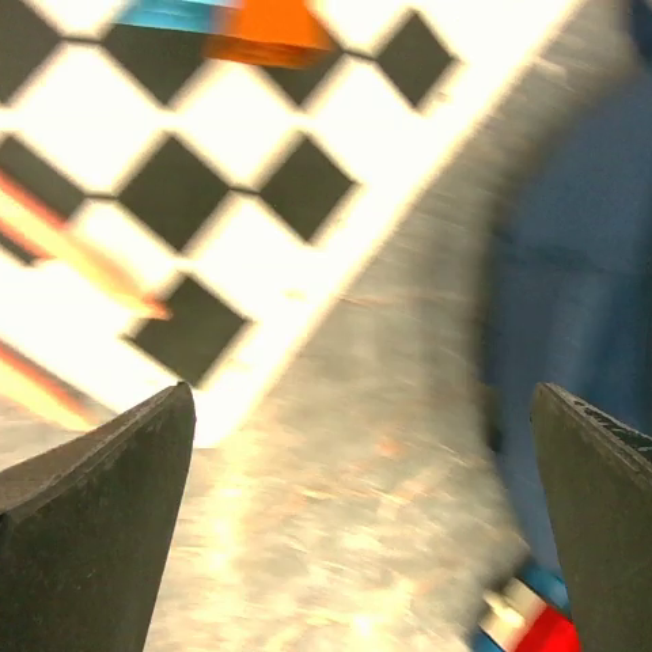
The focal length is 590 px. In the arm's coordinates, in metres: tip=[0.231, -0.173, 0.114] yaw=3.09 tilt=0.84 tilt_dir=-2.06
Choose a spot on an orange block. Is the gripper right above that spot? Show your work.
Orange block: at (270, 34)
Where the gripper would land: (257, 341)
Error right in the picture ≈ -0.002 m
Error up in the picture ≈ 0.109 m
Picture right, in the arm's axes = (cos(yaw), sin(yaw)) = (cos(3.09), sin(3.09)) = (-0.999, 0.052)
Picture up, in the arm's axes = (-sin(yaw), cos(yaw)) = (-0.052, -0.999)
Move = error right × picture right + error up × picture up = -0.002 × (-0.999, 0.052) + 0.109 × (-0.052, -0.999) = (-0.004, -0.109) m
Target = tip + move = (0.231, -0.173) + (-0.004, -0.109) = (0.227, -0.282) m
Length of the move = √((-0.004)² + (-0.109)²) = 0.109 m
Lined up (within 0.02 m)? 0.109 ≥ 0.02, so no
